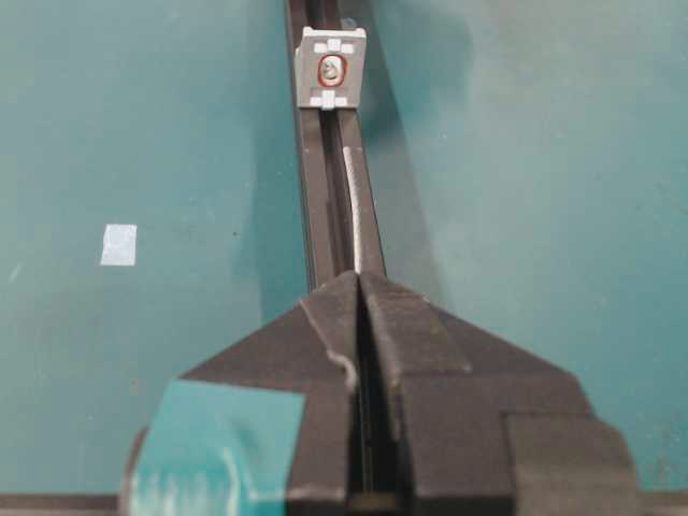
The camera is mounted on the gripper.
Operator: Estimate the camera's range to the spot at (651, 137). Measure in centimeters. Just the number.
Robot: 30
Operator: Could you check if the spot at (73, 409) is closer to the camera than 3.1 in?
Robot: no
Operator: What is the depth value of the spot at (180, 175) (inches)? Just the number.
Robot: 10
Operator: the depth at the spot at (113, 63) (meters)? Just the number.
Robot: 0.29
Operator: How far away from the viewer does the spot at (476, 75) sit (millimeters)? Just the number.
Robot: 316
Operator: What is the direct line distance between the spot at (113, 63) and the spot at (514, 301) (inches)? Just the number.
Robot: 8
